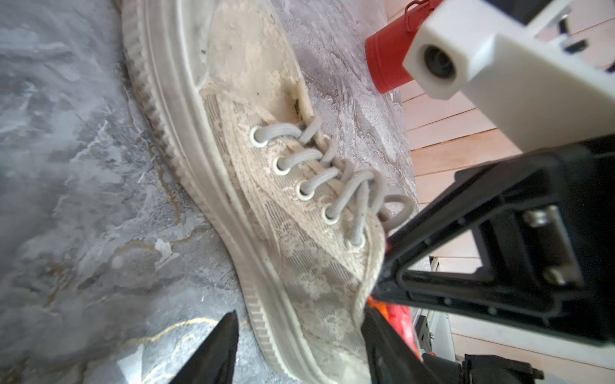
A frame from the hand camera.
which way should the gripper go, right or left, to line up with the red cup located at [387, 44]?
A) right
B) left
A
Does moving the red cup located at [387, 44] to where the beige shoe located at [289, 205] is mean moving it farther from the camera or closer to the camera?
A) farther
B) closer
B
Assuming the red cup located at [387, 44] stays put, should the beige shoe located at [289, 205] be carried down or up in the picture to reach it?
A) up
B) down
A
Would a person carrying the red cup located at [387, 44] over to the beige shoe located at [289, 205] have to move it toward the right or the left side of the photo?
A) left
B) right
A
